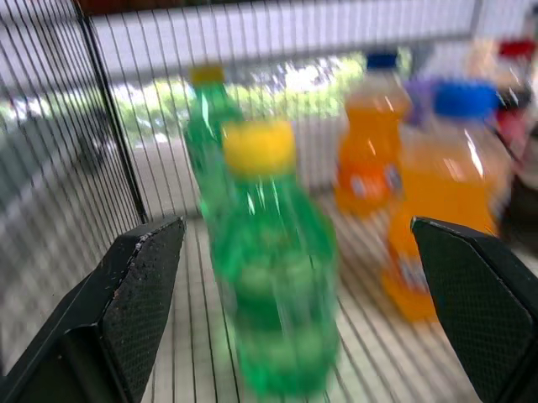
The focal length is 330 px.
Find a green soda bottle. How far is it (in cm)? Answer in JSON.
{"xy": [282, 273], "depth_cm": 14.3}
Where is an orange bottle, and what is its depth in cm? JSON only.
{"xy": [368, 176], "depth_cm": 32.8}
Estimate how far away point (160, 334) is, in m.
0.081
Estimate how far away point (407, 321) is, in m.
0.240
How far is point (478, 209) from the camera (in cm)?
19.1
